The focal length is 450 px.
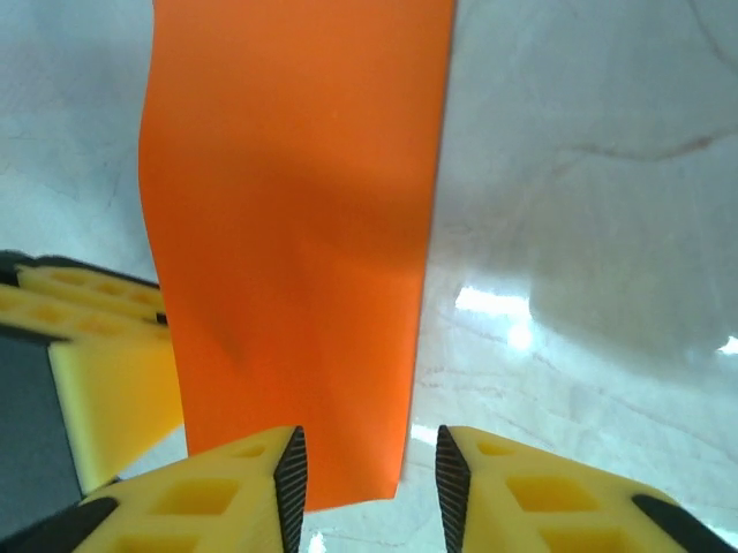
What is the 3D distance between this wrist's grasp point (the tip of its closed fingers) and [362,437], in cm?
6.2

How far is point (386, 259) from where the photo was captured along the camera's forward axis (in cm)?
12.4

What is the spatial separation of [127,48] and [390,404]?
147 mm

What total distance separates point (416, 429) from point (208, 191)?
0.10 metres

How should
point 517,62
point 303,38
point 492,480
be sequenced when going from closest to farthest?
point 492,480 → point 517,62 → point 303,38

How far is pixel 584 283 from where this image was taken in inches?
3.95

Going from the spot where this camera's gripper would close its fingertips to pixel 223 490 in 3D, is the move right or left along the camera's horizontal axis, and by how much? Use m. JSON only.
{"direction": "left", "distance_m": 0.023}

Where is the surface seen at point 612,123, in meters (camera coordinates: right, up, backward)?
(0.048, 0.029, -0.086)

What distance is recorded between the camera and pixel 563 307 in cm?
10.5

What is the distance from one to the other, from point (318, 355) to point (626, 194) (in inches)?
3.74

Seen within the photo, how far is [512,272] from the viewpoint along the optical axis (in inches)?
4.27

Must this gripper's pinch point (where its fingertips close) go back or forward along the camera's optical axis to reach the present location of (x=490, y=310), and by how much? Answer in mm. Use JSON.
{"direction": "forward", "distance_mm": 23}

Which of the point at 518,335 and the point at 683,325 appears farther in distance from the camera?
the point at 518,335

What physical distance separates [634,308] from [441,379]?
5.6 centimetres

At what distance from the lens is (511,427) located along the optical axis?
126 mm

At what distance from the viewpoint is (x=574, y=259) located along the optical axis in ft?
0.33

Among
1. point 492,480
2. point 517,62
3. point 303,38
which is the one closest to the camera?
point 492,480

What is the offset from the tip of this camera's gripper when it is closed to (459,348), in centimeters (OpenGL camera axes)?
(2.5, 1.6, -3.3)

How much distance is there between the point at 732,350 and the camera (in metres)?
0.09

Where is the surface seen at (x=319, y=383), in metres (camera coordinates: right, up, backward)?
(-0.014, -0.034, -0.146)

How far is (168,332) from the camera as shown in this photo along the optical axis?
0.381 ft

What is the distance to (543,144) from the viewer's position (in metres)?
0.09

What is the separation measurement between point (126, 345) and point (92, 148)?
0.12 m

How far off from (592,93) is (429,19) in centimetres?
3.7

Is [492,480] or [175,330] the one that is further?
[175,330]

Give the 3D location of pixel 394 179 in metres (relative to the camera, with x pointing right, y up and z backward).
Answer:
(0.008, 0.025, -0.115)
